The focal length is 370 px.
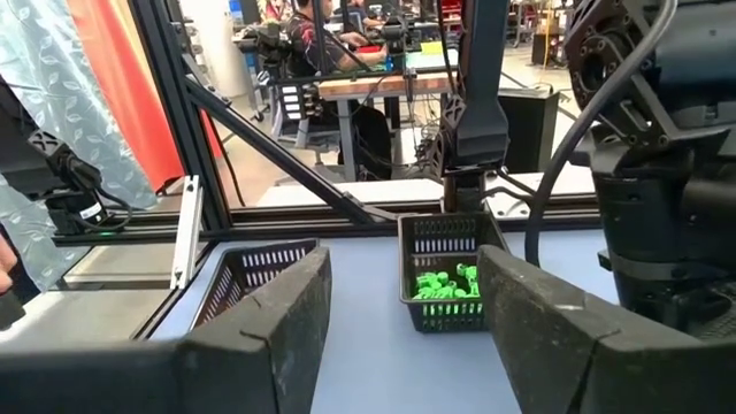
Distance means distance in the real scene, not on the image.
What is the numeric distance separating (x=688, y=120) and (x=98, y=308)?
2035 millimetres

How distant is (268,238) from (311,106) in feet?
5.10

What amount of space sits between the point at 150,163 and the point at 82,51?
0.73 m

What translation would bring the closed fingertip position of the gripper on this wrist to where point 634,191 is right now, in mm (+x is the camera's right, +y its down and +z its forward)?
(130, -25, 86)

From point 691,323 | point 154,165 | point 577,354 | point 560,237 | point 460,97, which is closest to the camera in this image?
point 577,354

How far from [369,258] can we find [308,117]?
1685mm

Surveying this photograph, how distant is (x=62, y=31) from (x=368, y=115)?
1.54 metres

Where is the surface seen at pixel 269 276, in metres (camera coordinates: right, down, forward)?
(-0.113, 0.084, 0.436)

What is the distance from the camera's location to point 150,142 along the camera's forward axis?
2.42 metres

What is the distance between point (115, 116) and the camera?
2.19 metres

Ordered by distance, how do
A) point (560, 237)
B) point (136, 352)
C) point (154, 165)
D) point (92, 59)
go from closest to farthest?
point (136, 352) → point (560, 237) → point (92, 59) → point (154, 165)

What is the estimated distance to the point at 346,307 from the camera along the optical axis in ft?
1.32

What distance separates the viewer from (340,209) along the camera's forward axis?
508 millimetres

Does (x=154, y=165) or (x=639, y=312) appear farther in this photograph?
(x=154, y=165)

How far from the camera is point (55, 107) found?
1.88m

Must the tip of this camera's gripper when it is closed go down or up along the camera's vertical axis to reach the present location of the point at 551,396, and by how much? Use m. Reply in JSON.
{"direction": "down", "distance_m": 0.018}

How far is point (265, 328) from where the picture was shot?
0.06 metres

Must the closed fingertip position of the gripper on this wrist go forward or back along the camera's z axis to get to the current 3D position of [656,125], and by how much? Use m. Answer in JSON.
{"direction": "forward", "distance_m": 0.069}

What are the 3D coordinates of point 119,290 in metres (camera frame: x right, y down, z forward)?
(-1.159, 0.402, 1.735)

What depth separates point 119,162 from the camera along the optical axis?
2114mm

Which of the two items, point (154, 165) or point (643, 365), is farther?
point (154, 165)

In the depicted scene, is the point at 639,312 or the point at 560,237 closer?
the point at 639,312

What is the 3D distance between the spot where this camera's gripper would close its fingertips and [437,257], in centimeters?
35.8

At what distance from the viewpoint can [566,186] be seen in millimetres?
563

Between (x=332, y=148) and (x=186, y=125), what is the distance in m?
1.76

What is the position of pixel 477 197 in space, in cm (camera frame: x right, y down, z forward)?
(14.3, -0.9, 48.3)

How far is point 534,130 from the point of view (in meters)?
2.25
